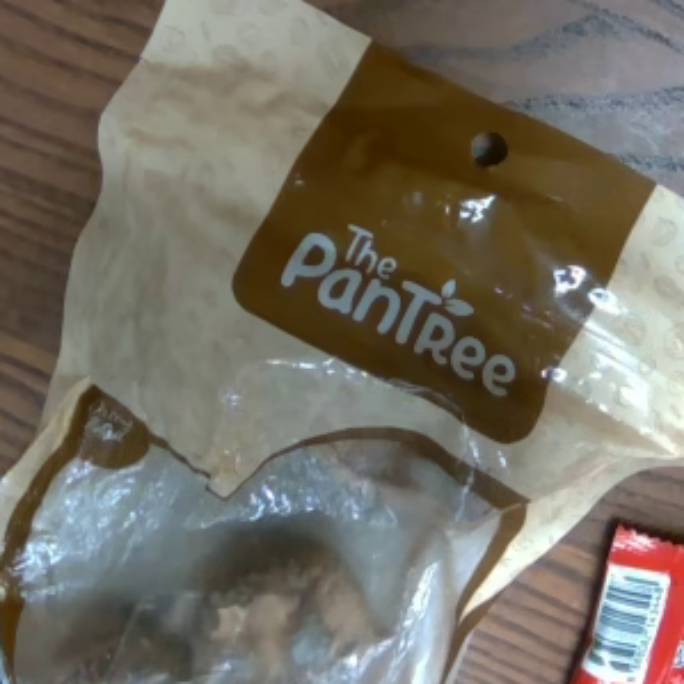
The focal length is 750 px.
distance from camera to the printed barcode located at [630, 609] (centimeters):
18.9
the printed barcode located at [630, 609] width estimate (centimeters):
1.5
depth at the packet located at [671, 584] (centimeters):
18.8
